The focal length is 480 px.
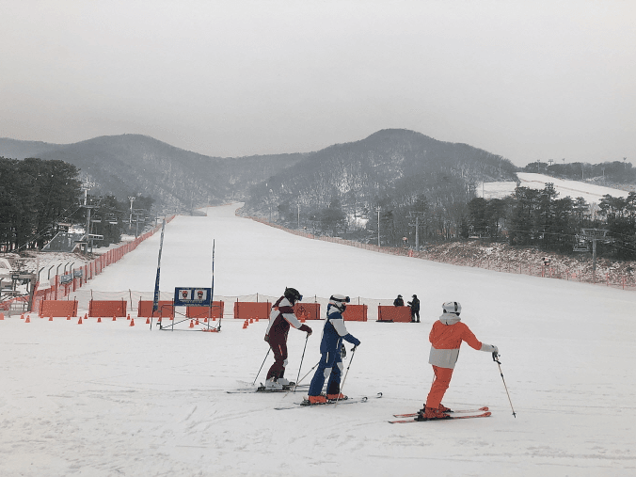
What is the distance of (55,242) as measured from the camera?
160ft

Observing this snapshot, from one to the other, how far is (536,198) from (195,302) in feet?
210

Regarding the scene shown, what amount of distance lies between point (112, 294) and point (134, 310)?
234cm

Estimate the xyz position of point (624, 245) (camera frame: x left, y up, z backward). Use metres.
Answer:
(-37.31, -0.81, -58.45)

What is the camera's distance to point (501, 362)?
1135 cm

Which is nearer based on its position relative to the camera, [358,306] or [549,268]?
[358,306]

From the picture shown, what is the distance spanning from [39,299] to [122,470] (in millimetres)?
21786

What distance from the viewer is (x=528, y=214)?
67.7 meters

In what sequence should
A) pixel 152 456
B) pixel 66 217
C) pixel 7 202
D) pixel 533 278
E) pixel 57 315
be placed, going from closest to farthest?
pixel 152 456, pixel 57 315, pixel 533 278, pixel 7 202, pixel 66 217

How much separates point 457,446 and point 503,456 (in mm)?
508

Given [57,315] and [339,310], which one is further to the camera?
[57,315]

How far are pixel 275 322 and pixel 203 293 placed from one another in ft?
32.9

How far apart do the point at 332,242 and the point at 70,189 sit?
35.9 metres

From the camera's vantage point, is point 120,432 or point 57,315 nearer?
point 120,432

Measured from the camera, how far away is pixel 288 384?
8.09 meters

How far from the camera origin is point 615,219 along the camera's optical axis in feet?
208

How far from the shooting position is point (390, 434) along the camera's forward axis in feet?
19.6

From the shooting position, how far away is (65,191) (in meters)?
58.8

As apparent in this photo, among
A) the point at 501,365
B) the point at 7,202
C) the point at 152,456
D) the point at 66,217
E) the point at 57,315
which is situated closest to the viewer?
the point at 152,456

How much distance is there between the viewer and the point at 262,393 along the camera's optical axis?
7.94 meters

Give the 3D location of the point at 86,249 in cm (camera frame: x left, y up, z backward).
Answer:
(2378, -117, -5010)

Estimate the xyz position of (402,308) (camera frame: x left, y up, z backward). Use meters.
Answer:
(-3.78, -3.12, -21.65)

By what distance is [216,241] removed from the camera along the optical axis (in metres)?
60.6
